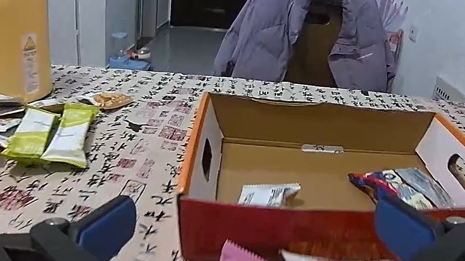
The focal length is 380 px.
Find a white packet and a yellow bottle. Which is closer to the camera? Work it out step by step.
White packet: at (255, 194), depth ≈ 37.8 cm
Yellow bottle: at (12, 31), depth ≈ 48.7 cm
Compare the depths: 37.8 < 48.7
Answer: white packet
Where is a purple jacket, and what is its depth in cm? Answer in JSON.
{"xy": [258, 44], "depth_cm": 125.5}
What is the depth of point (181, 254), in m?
0.30
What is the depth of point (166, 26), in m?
4.74
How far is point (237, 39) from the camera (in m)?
1.29
